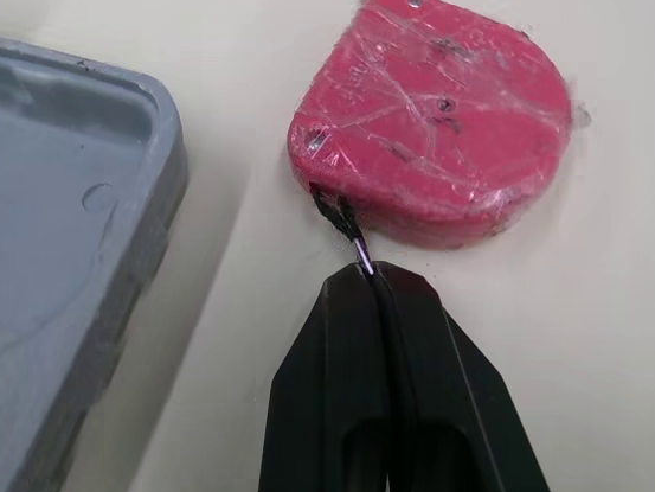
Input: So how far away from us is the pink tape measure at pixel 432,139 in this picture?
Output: The depth is 3.9 inches.
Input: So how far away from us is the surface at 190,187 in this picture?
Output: The depth is 4.2 inches.
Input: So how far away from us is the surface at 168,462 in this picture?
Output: The depth is 3.4 inches.
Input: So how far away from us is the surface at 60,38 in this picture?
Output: The depth is 5.0 inches.
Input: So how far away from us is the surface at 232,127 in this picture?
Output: The depth is 4.5 inches.
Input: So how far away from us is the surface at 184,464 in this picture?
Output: The depth is 3.4 inches.
